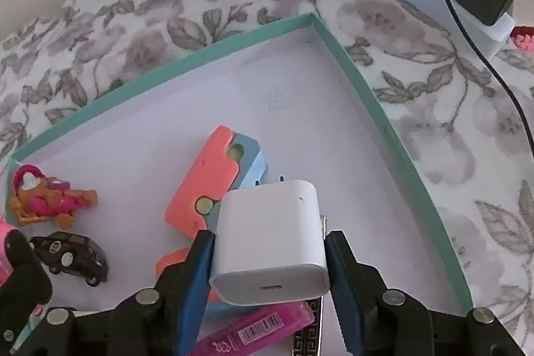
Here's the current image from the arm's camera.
the white charger cube at x=267, y=253 est. width: 4 centimetres
camera-to-white charger cube at x=267, y=253 distance: 10 centimetres
the tray at x=281, y=82 z-depth: 22 centimetres
